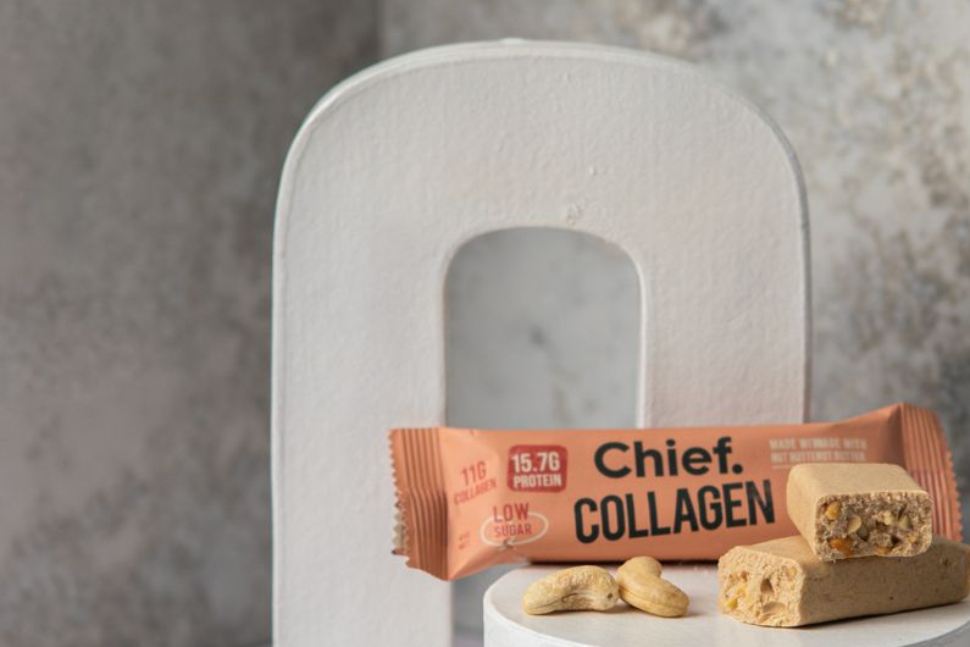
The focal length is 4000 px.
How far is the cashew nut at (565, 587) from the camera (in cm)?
106.1
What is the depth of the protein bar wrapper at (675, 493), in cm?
110.4
